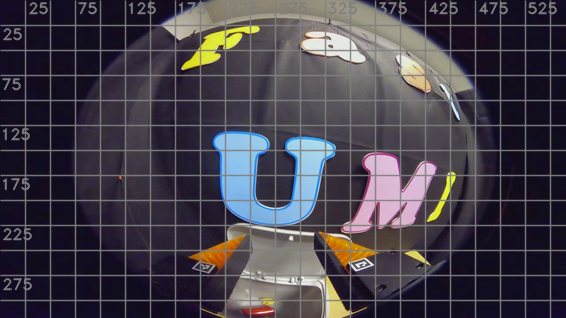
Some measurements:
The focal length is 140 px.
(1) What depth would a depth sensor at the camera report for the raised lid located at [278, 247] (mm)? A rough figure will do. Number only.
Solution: 178
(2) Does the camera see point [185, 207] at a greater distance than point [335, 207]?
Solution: yes
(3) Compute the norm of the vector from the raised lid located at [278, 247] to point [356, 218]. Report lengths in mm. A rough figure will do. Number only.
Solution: 317
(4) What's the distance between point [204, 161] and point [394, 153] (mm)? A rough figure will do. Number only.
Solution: 574
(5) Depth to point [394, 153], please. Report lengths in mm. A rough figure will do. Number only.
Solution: 327
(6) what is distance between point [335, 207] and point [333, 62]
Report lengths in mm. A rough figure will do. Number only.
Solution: 515
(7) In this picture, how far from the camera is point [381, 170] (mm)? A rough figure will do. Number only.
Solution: 335
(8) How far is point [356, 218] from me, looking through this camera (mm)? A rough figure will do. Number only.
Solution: 376
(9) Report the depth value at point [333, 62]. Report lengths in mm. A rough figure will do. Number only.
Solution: 315
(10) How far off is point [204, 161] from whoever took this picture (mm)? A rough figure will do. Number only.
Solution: 380
